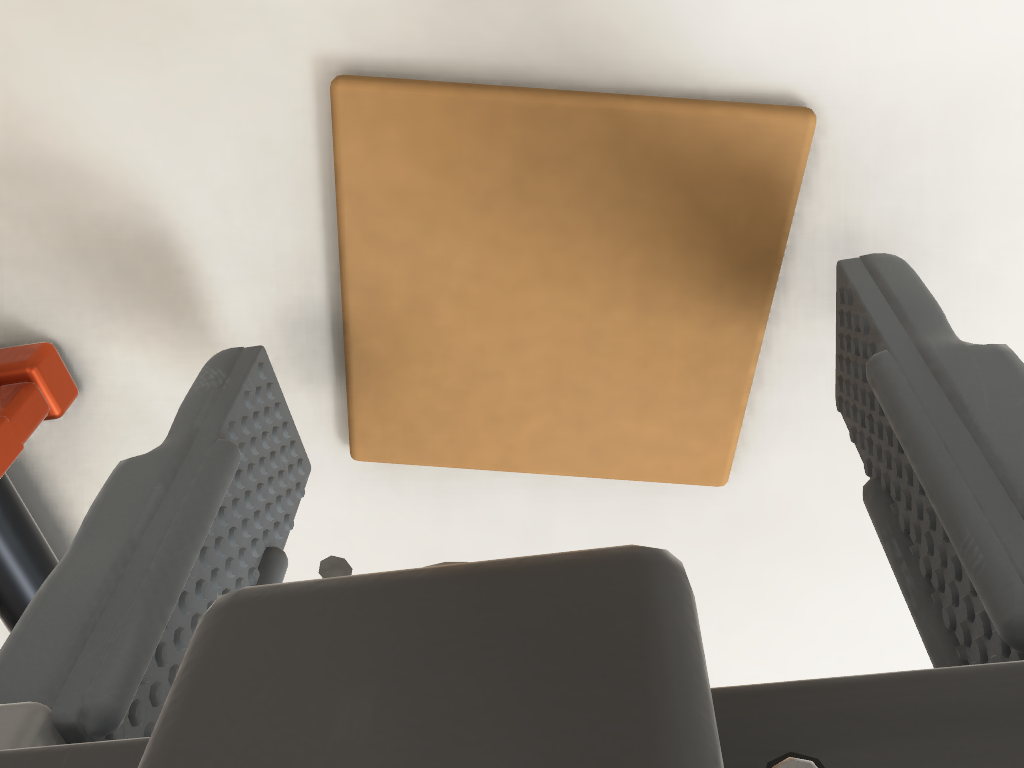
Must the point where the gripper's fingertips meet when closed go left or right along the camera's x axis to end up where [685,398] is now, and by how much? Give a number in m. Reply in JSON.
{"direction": "right", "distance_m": 0.027}

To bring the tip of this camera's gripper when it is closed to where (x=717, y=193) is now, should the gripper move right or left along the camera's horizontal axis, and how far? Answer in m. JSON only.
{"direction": "right", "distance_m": 0.028}

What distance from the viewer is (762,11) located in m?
0.143

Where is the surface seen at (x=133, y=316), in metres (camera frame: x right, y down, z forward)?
(-0.075, -0.013, 0.180)

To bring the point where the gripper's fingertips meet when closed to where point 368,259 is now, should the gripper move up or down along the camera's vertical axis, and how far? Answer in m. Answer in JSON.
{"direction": "up", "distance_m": 0.020}

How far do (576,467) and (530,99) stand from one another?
3.02 inches

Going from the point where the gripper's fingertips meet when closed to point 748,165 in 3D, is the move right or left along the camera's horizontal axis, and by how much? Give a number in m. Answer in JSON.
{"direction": "right", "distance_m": 0.033}

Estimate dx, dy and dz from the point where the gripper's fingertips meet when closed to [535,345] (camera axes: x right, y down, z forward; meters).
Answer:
(-0.002, -0.005, 0.016)

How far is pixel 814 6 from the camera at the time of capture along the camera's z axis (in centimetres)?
14.3

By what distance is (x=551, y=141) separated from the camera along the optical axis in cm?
15.1

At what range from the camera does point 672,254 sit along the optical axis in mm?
162

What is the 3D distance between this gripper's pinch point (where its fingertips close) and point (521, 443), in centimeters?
3.3

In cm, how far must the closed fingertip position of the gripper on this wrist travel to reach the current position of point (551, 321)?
1.6

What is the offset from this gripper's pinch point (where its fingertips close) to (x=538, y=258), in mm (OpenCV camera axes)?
(-2, -20, 5)

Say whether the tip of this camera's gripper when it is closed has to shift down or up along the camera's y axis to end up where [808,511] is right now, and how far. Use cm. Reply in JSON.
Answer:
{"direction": "down", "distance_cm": 3.0}

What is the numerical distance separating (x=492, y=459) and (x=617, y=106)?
0.251 ft

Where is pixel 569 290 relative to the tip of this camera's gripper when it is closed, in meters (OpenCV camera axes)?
(0.004, -0.015, 0.009)

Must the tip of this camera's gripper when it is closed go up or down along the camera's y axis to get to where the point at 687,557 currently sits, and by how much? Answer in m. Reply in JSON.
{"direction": "down", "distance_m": 0.042}

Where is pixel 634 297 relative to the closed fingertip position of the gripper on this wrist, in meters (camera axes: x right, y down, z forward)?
(0.016, -0.014, 0.009)

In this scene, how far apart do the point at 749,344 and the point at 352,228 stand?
3.00 inches
